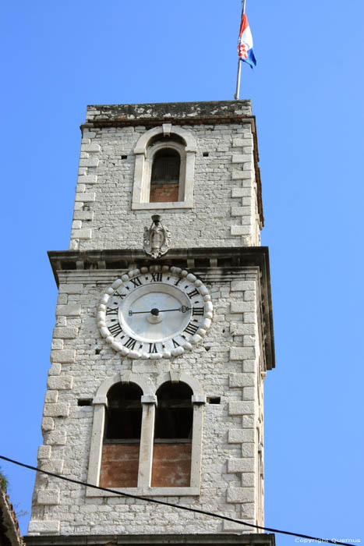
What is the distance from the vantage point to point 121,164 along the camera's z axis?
31.1 metres

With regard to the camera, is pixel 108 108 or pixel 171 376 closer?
pixel 171 376

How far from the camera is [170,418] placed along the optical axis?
27.5m

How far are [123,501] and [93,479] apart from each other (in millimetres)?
750

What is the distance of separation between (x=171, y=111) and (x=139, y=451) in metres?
8.84

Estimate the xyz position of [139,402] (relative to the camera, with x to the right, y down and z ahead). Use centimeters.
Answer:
(-82, 248, 2716)

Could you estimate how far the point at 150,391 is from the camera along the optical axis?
88.4ft

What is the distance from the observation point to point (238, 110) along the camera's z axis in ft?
104

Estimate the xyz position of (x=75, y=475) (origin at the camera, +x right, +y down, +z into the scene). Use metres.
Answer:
(-1.94, 3.70, 26.05)

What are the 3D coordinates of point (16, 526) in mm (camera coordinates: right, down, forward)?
(-2551, 3917, 21953)

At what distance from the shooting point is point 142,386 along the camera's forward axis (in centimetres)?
2705

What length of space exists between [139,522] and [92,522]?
2.77 ft

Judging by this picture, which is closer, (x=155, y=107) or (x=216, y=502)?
(x=216, y=502)

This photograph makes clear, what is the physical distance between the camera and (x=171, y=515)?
25266 millimetres

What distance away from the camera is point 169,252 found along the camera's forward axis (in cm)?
2891

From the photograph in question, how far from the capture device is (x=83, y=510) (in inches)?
1003

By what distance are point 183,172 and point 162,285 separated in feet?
11.0

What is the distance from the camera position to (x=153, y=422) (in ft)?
87.4

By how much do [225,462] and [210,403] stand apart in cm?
132

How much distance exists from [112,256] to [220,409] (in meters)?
4.26
